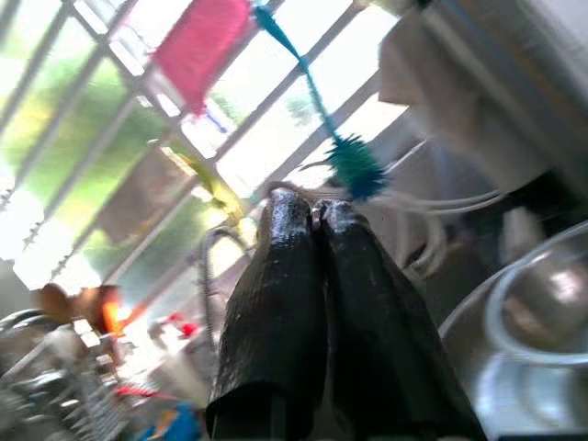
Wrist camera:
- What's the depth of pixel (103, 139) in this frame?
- That's 846 mm.
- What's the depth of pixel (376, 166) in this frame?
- That's 438 mm.
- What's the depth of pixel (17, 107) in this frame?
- That's 903 mm.
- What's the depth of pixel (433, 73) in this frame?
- That's 403 mm.
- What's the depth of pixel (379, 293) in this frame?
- That's 61 mm.
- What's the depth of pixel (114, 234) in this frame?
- That's 912 mm.
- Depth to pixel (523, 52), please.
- Around 281 mm.
